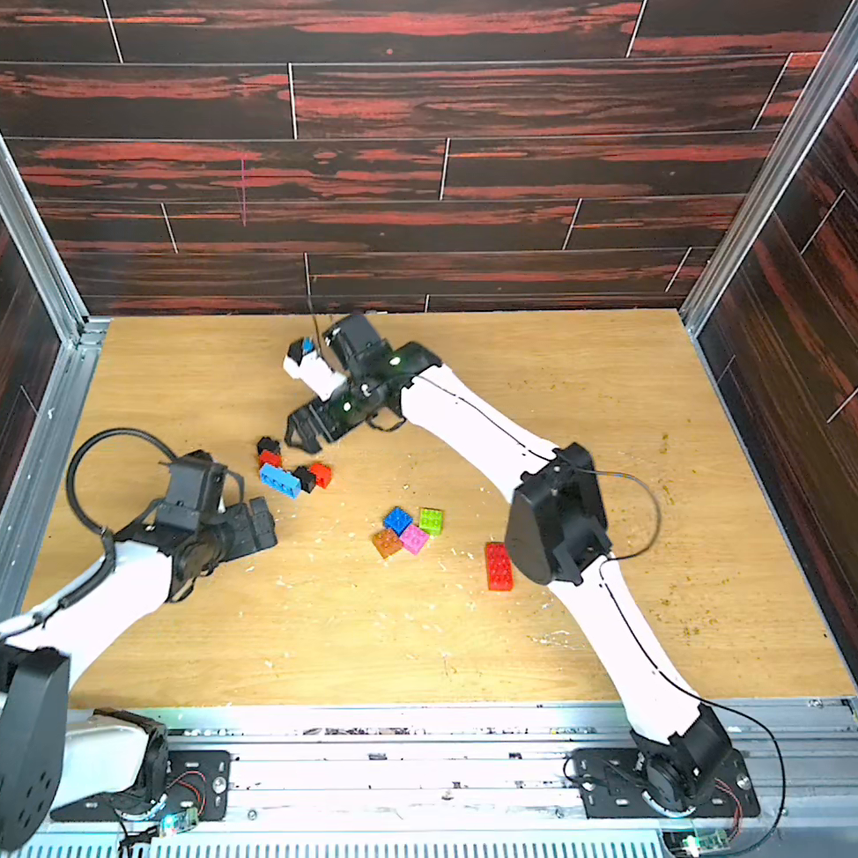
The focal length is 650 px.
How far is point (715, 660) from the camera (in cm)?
85.4
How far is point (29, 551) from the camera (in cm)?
96.8
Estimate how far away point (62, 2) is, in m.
0.81
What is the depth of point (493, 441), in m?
0.66
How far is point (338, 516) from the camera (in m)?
0.97
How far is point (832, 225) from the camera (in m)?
0.89
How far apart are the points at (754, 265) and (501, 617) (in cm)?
71.1
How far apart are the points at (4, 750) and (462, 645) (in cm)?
58.8
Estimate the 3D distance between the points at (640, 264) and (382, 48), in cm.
61.3
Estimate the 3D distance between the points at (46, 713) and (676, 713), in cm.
59.4
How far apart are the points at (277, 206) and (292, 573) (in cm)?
57.4
